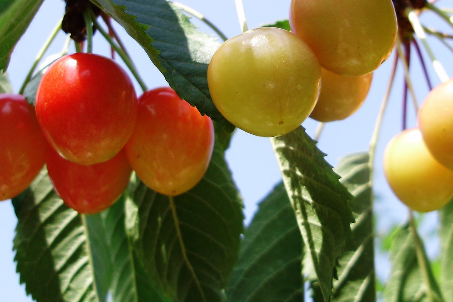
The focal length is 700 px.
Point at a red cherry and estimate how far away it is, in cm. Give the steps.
Location: (86, 108)
Edges: (76, 54), (98, 162)
Size in the image = √((98 - 76)² + (162 - 54)²) = 110 px
Real size ≈ 1.9 cm
Depth = focal length × real size / size in the image = 700 × 1.9 / 110 = 12.1 cm
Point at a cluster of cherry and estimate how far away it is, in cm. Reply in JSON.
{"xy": [86, 136], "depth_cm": 12.0}
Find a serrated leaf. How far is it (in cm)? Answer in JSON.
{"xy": [155, 34], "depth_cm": 12.3}
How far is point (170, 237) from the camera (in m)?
0.152
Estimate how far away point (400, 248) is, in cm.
19.6
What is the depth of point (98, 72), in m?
0.123
